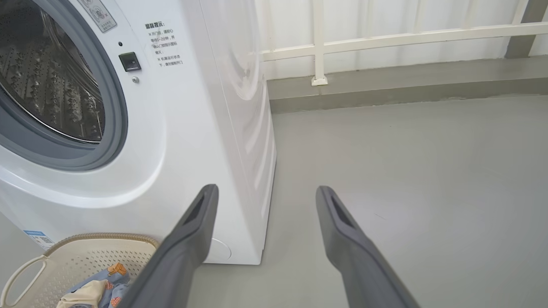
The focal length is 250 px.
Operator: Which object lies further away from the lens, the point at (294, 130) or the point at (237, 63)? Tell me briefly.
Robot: The point at (294, 130).
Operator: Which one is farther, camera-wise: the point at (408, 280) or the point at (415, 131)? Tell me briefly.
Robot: The point at (415, 131), by depth.
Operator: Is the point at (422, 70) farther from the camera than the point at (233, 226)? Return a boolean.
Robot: True
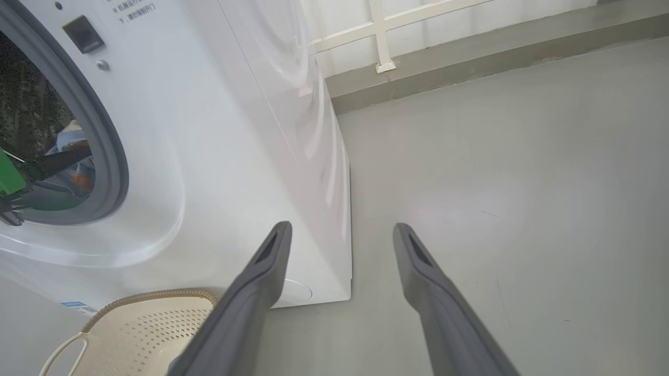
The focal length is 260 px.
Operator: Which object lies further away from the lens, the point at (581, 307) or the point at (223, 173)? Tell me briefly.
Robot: The point at (581, 307).
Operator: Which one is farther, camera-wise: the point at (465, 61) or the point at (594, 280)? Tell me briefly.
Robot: The point at (465, 61), by depth.
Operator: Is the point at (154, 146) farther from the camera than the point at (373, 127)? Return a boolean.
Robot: False
